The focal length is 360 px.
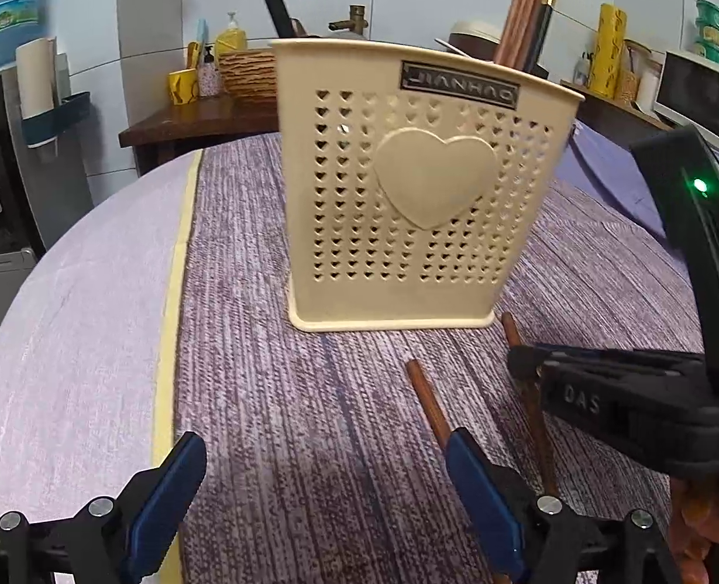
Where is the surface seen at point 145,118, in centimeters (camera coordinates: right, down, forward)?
(-52.6, -46.7, 72.5)

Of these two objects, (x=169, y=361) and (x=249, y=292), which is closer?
(x=169, y=361)

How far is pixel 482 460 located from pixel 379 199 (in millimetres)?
115

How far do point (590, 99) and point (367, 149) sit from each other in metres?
1.358

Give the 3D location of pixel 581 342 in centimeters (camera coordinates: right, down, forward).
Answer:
(16.4, 3.1, 22.5)

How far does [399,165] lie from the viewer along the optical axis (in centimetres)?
14.7

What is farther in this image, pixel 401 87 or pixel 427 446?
pixel 427 446

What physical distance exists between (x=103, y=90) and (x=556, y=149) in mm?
928

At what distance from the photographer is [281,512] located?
12.5cm

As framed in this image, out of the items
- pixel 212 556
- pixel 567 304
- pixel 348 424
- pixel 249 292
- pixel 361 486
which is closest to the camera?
pixel 212 556

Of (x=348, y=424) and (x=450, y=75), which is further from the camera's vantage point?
(x=348, y=424)

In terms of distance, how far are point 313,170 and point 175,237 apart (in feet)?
0.609

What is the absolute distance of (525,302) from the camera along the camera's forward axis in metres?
0.250

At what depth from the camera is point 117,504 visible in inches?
2.37

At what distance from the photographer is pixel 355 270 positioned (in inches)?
7.33

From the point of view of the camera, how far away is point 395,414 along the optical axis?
16.9 cm

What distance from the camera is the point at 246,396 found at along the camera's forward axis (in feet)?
0.552

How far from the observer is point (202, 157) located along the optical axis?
40.7cm

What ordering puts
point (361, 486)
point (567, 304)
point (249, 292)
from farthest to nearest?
1. point (567, 304)
2. point (249, 292)
3. point (361, 486)

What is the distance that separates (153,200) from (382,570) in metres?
0.371

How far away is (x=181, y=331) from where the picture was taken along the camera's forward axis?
0.645ft

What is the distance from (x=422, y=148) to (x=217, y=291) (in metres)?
0.159

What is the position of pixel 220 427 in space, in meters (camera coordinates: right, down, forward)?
(-0.066, 0.063, 0.152)
